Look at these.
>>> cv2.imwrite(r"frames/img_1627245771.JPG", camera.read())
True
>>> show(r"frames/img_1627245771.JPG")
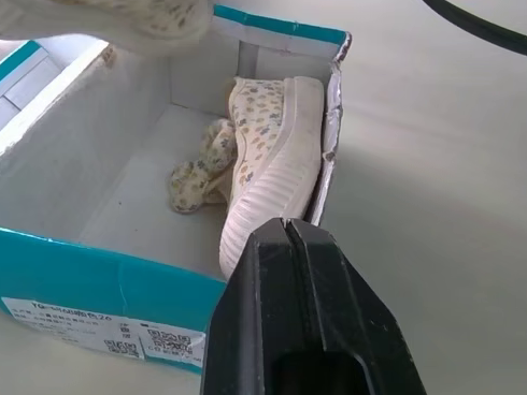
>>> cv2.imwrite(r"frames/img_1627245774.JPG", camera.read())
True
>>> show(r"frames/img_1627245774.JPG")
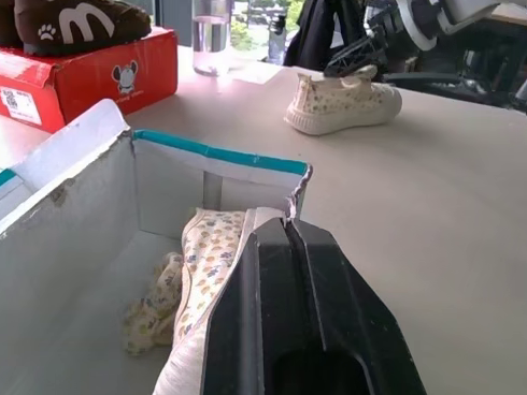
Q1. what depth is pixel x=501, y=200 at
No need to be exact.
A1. about 432mm

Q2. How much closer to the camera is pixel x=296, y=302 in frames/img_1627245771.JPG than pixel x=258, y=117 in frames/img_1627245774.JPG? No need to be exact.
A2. 490mm

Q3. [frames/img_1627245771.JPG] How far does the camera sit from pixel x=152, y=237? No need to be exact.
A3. about 243mm

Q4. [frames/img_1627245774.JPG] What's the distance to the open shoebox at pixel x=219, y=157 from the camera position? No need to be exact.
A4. about 288mm

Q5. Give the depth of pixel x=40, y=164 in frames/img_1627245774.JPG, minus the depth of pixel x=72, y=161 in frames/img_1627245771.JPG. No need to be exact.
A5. 123mm

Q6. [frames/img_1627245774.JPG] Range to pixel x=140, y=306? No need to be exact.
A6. about 245mm

